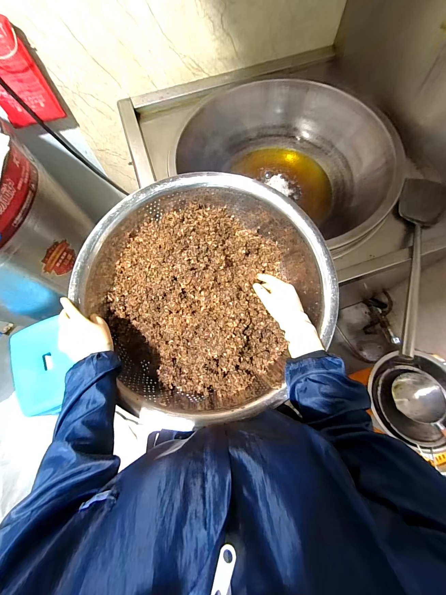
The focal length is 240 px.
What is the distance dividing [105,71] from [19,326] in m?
1.109

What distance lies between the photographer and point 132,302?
0.600m

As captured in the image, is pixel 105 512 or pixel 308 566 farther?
pixel 105 512

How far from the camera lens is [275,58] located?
1.037m

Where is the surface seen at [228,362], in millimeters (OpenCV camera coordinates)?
(12, 142, 528)

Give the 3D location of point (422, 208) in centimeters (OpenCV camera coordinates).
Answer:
(65.6, -29.3, 79.0)

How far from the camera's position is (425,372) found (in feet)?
3.327

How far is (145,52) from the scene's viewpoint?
86.1cm

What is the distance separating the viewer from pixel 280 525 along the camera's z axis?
0.189 metres

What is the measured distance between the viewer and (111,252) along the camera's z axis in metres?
0.632

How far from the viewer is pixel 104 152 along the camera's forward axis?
1122 mm

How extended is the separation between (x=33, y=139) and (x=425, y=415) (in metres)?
1.946

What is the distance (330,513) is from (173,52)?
1310 millimetres

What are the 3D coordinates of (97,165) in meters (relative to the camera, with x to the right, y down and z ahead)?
(-0.610, -0.643, 1.169)

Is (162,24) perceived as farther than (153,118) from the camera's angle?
No

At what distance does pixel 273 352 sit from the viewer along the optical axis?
58.2 centimetres

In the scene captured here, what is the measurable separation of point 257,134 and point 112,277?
2.888 feet

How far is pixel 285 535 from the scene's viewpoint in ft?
0.601

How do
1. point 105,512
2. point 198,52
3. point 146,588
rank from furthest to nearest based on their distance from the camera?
point 198,52
point 105,512
point 146,588

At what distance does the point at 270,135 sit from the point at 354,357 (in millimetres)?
1232

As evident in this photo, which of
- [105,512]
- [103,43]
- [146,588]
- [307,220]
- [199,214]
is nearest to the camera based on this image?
[146,588]

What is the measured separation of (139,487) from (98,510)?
0.121 feet

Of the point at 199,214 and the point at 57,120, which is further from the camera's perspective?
the point at 57,120
